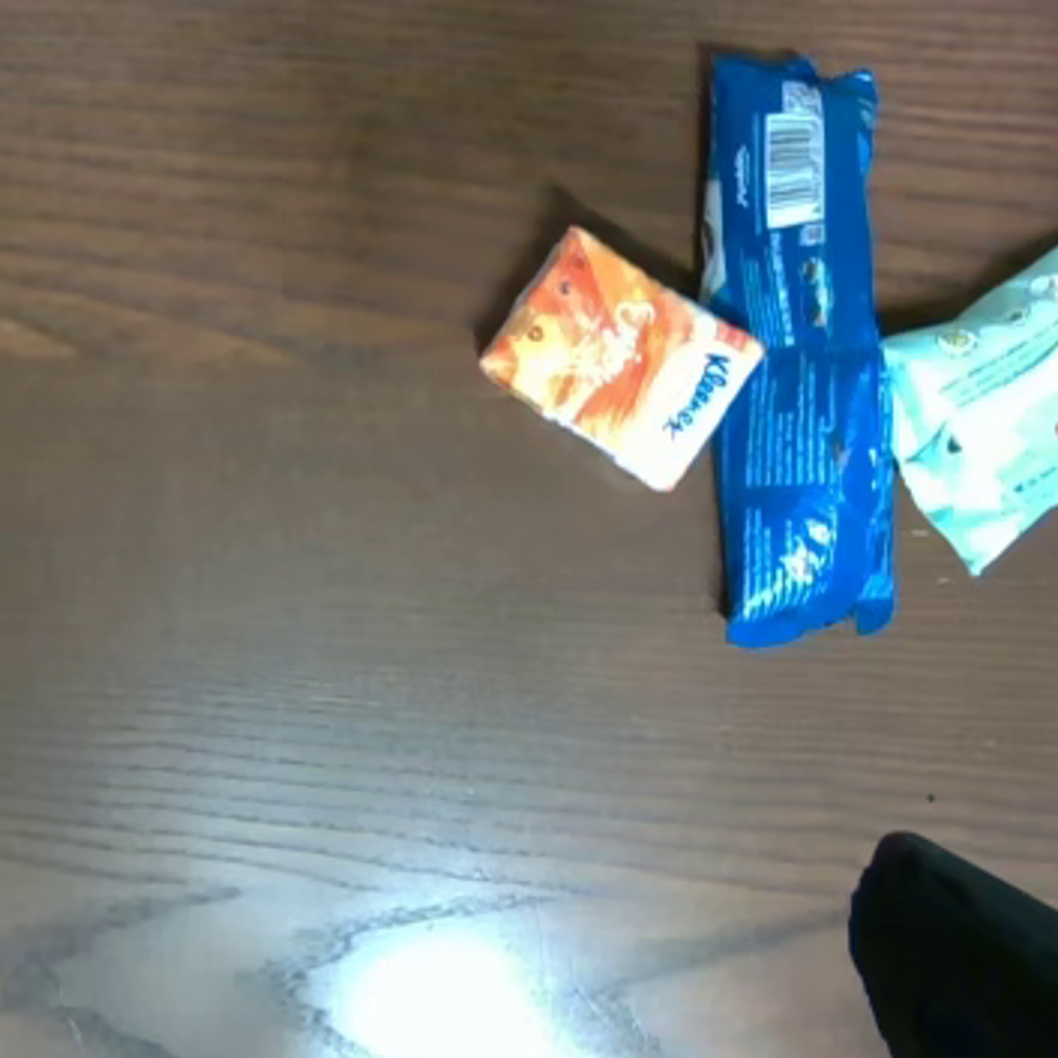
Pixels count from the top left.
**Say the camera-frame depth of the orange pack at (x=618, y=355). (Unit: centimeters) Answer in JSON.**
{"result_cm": 29.9}

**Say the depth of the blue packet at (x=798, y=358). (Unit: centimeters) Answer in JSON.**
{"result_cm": 29.8}

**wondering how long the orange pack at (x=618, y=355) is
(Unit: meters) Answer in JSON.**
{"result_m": 0.073}

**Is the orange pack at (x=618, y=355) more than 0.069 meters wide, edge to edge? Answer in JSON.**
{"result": false}

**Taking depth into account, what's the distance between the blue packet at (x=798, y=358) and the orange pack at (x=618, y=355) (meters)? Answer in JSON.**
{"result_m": 0.055}

